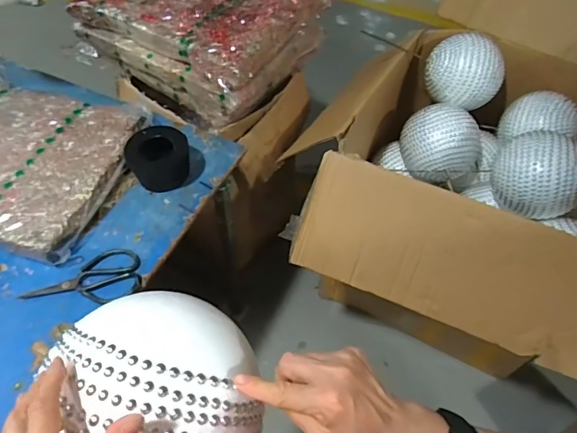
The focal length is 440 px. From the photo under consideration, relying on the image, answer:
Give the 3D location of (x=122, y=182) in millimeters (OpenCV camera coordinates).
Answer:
(-337, -71, 886)

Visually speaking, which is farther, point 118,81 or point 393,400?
point 118,81

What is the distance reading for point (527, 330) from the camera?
0.87 metres

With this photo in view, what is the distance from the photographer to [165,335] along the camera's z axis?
348mm

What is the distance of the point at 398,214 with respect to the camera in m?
0.90

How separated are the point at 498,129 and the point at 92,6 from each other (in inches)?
45.20

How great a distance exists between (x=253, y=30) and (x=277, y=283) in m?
0.85

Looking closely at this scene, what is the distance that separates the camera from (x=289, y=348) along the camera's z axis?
1537mm

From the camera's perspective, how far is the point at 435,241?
912 millimetres

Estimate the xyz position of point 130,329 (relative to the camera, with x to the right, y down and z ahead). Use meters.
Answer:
(-0.124, 0.088, 0.347)

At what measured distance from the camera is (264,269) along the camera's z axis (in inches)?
60.95

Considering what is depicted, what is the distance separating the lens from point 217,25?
1.00m

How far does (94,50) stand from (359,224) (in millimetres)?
839

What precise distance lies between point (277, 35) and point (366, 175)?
39.9cm

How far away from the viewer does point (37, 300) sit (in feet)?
2.40

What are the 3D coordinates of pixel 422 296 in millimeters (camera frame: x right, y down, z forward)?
(285, 170, 930)

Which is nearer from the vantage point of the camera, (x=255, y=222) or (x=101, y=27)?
(x=101, y=27)

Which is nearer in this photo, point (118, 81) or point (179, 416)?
point (179, 416)

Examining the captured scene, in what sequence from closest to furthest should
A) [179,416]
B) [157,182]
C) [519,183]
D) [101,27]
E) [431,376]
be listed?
[179,416]
[157,182]
[519,183]
[101,27]
[431,376]

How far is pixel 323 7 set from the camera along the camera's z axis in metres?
1.12

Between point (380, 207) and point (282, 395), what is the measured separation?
634mm

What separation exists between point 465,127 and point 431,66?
0.668 feet

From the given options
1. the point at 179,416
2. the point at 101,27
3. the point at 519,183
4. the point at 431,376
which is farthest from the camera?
the point at 431,376
